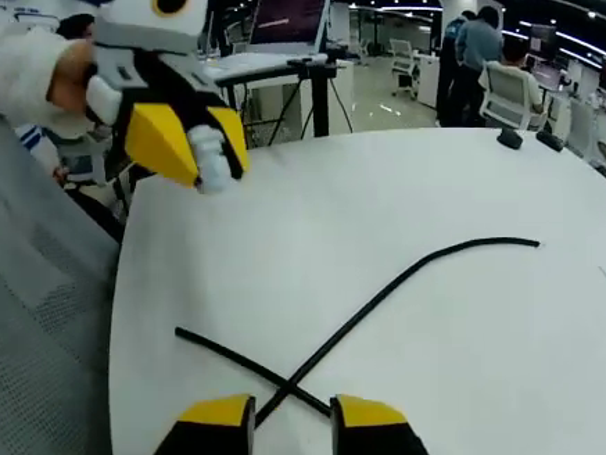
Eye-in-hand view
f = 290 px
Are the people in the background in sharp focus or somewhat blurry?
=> Somewhat blurry
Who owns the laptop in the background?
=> The photo can't show who owns the laptop, so I can't tell.
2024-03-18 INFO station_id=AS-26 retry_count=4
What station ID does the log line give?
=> The log line gives the station ID as AS-26.
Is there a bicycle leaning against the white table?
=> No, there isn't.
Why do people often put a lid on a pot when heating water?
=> A lid traps heat, so the water boils sooner.
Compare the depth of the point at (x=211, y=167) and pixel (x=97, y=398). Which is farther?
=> Pixel (x=97, y=398).
